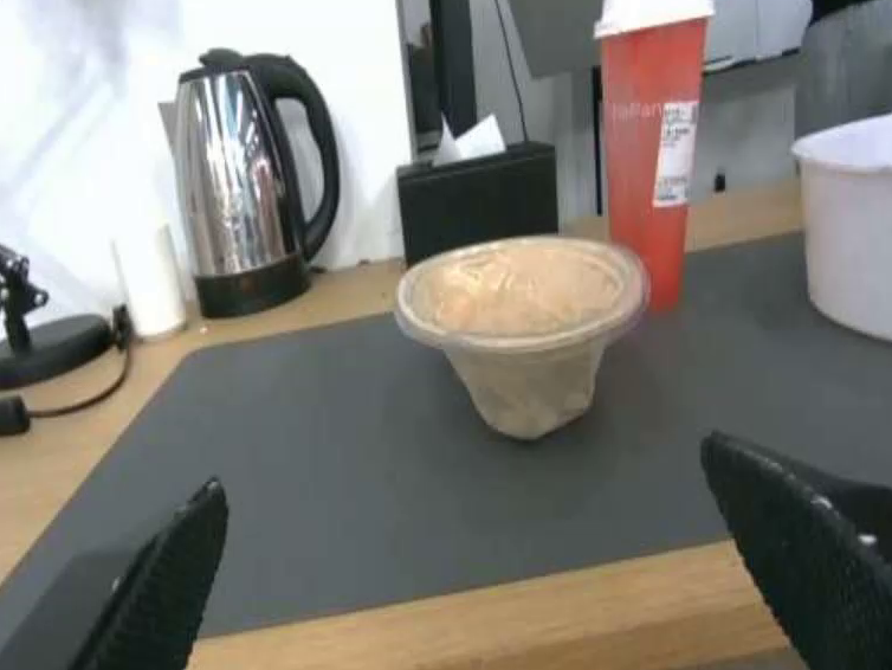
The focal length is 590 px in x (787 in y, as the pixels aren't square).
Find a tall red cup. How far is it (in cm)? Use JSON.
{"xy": [651, 64], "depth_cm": 43.4}
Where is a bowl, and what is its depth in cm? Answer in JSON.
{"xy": [525, 313], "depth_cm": 44.9}
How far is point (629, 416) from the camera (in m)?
0.373
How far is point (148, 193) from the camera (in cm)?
82.6
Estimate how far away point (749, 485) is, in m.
0.108
